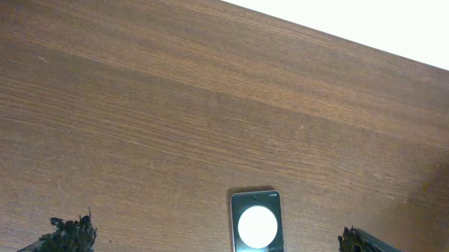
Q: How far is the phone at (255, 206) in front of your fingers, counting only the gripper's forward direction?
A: roughly 22.9 cm
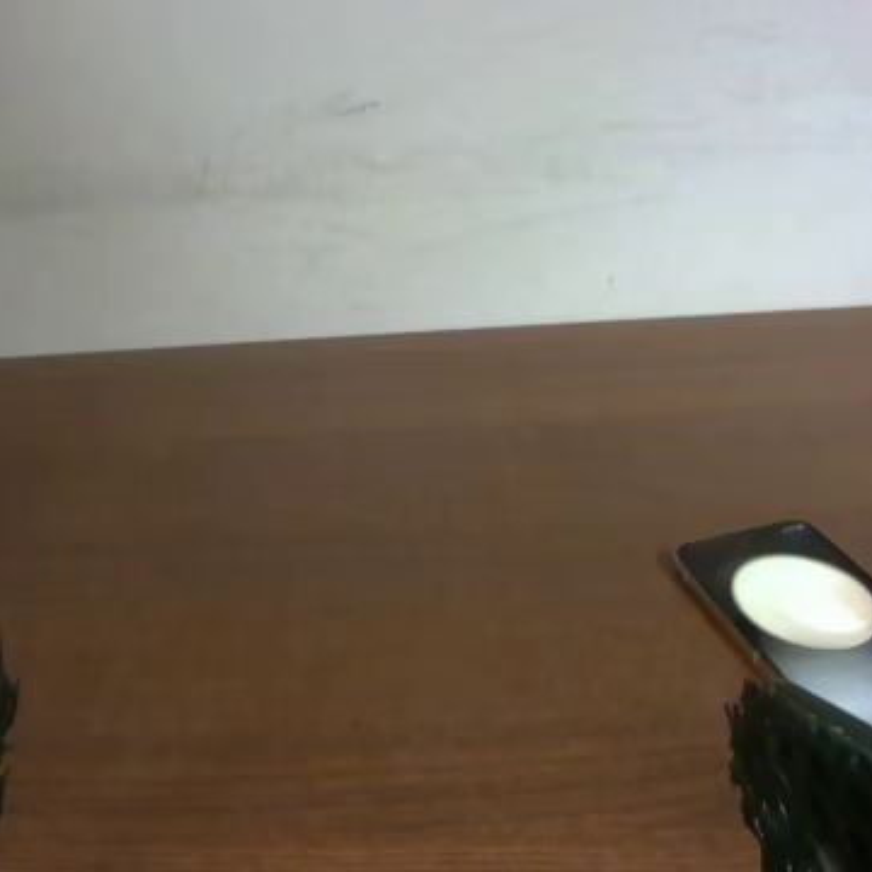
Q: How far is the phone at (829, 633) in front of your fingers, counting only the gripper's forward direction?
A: roughly 17.5 cm
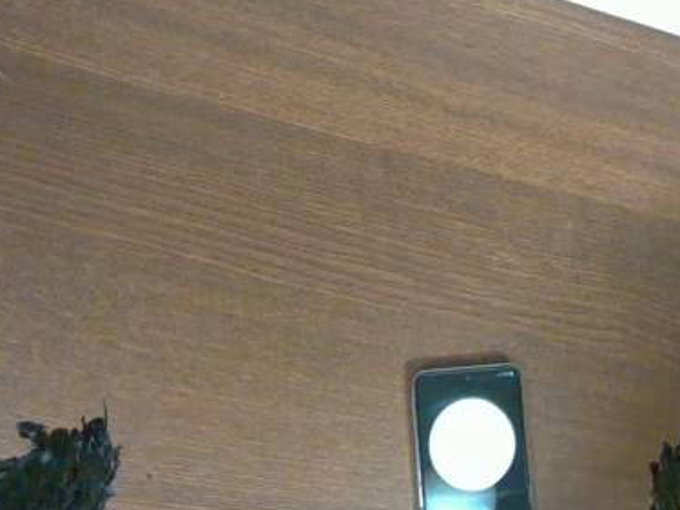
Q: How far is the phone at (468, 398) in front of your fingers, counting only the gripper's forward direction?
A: roughly 22.8 cm
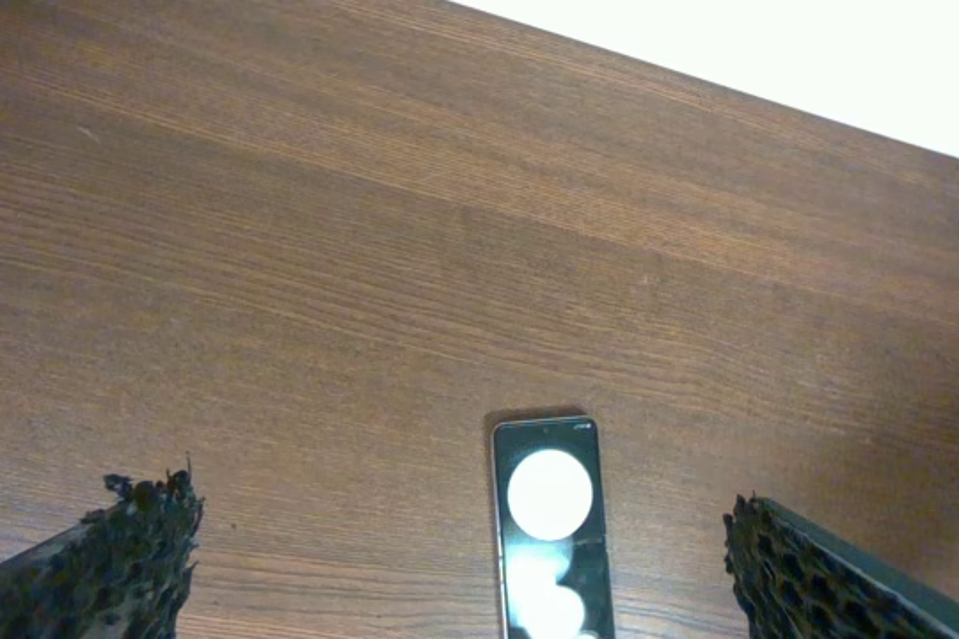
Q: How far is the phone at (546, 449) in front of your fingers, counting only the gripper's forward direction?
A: roughly 22.9 cm
